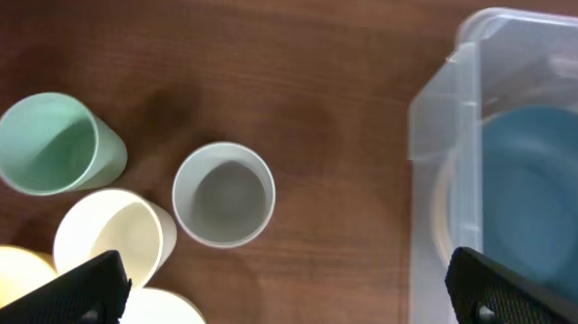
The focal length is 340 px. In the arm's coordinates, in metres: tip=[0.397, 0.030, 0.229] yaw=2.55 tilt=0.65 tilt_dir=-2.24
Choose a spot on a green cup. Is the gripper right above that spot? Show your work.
Green cup: pixel (57, 152)
Where the gripper would land: (275, 230)
Error right in the image ≈ -0.202 m
Error up in the image ≈ 0.070 m
Image right, in the arm's axes = (cos(yaw), sin(yaw)) = (cos(2.55), sin(2.55)) = (-0.830, 0.558)
Image up, in the arm's axes = (-sin(yaw), cos(yaw)) = (-0.558, -0.830)
Move = error right · image right + error up · image up = -0.202 · (-0.830, 0.558) + 0.070 · (-0.558, -0.830) = (0.129, -0.171) m
Goal = tip + move = (0.397, 0.030) + (0.129, -0.171) = (0.526, -0.141) m
Length of the move = √(0.129² + (-0.171)²) = 0.214 m
Lined up (within 0.02 m)? 0.214 ≥ 0.02, so no
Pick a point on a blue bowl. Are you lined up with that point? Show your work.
Blue bowl: pixel (552, 166)
Where the gripper would land: (275, 230)
Error right in the image ≈ 0.272 m
Error up in the image ≈ 0.062 m
Image right, in the arm's axes = (cos(yaw), sin(yaw)) = (cos(2.55), sin(2.55)) = (-0.830, 0.558)
Image up, in the arm's axes = (-sin(yaw), cos(yaw)) = (-0.558, -0.830)
Move = error right · image right + error up · image up = 0.272 · (-0.830, 0.558) + 0.062 · (-0.558, -0.830) = (-0.260, 0.100) m
Goal = tip + move = (0.397, 0.030) + (-0.260, 0.100) = (0.137, 0.130) m
Length of the move = √((-0.260)² + 0.100²) = 0.279 m
Lined up (within 0.02 m)? 0.279 ≥ 0.02, so no
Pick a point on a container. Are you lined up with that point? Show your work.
Container: pixel (531, 58)
Where the gripper would land: (275, 230)
Error right in the image ≈ 0.202 m
Error up in the image ≈ 0.138 m
Image right, in the arm's axes = (cos(yaw), sin(yaw)) = (cos(2.55), sin(2.55)) = (-0.830, 0.558)
Image up, in the arm's axes = (-sin(yaw), cos(yaw)) = (-0.558, -0.830)
Move = error right · image right + error up · image up = 0.202 · (-0.830, 0.558) + 0.138 · (-0.558, -0.830) = (-0.245, -0.002) m
Goal = tip + move = (0.397, 0.030) + (-0.245, -0.002) = (0.152, 0.028) m
Length of the move = √((-0.245)² + (-0.002)²) = 0.245 m
Lined up (within 0.02 m)? 0.245 ≥ 0.02, so no
